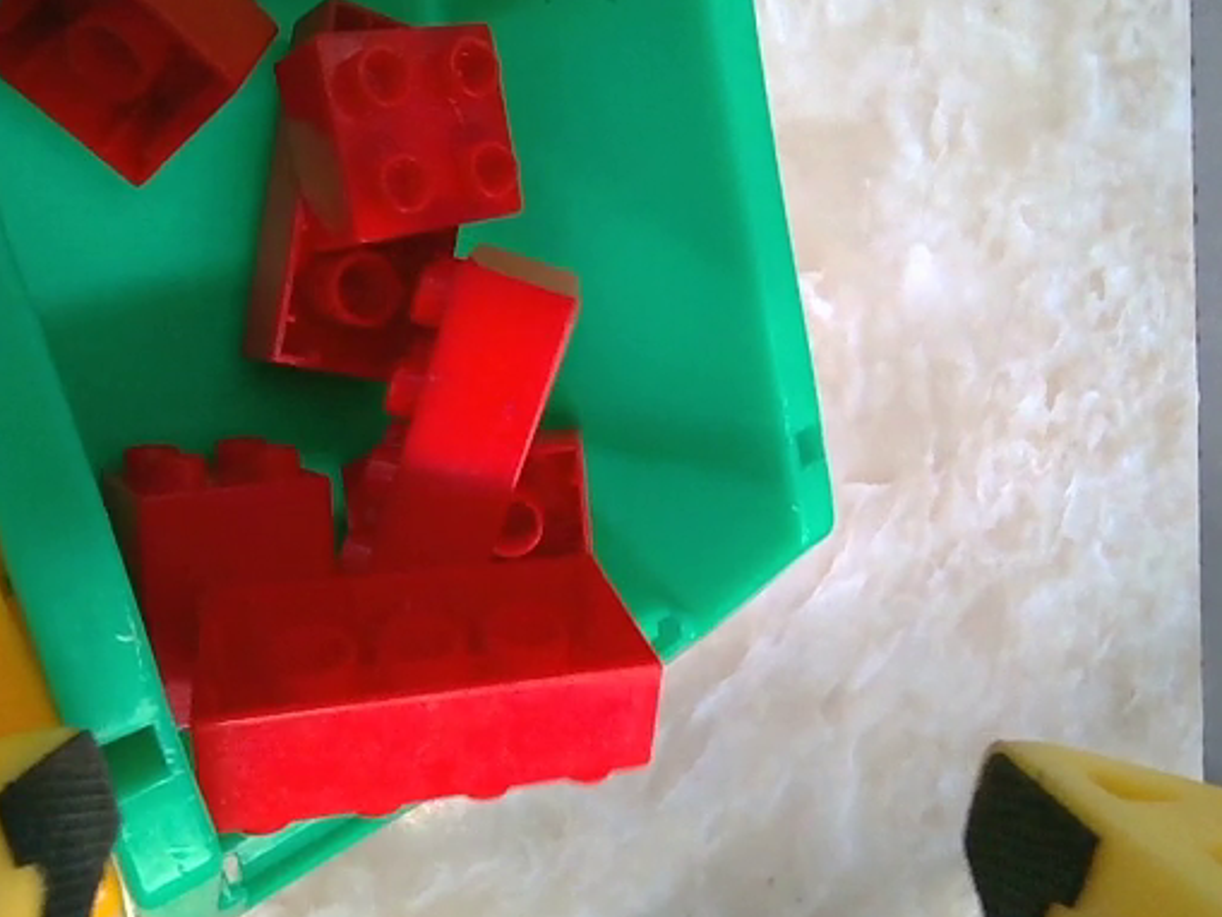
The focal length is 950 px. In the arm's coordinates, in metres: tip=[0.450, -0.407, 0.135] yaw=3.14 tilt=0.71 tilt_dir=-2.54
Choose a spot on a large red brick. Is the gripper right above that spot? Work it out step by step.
Large red brick: at (414, 699)
Going straight down, the gripper lands at: (387, 689)
Error right in the picture ~ 0.003 m
Error up in the picture ~ -0.002 m
Picture right, in the arm's axes = (cos(yaw), sin(yaw)) = (cos(3.14), sin(3.14)) = (-1.000, 0.002)
Picture up, in the arm's axes = (-sin(yaw), cos(yaw)) = (-0.002, -1.000)
Move = error right * picture right + error up * picture up = 0.003 * (-1.000, 0.002) + (-0.002) * (-0.002, -1.000) = (-0.003, 0.002) m
Target = tip + move = (0.450, -0.407) + (-0.003, 0.002) = (0.447, -0.405) m
Distance to move = sqrt((-0.003)**2 + 0.002**2) = 0.004 m
Lined up (within 0.02 m)? 0.004 < 0.02, so yes
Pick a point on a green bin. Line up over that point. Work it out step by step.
Green bin: at (714, 310)
Going straight down, the gripper lands at: (387, 689)
Error right in the picture ~ 0.061 m
Error up in the picture ~ 0.050 m
Picture right, in the arm's axes = (cos(yaw), sin(yaw)) = (cos(3.14), sin(3.14)) = (-1.000, 0.002)
Picture up, in the arm's axes = (-sin(yaw), cos(yaw)) = (-0.002, -1.000)
Move = error right * picture right + error up * picture up = 0.061 * (-1.000, 0.002) + 0.050 * (-0.002, -1.000) = (-0.061, -0.050) m
Target = tip + move = (0.450, -0.407) + (-0.061, -0.050) = (0.389, -0.457) m
Distance to move = sqrt((-0.061)**2 + (-0.050)**2) = 0.079 m
Lined up before moving (within 0.02 m)? 0.079 >= 0.02, so no
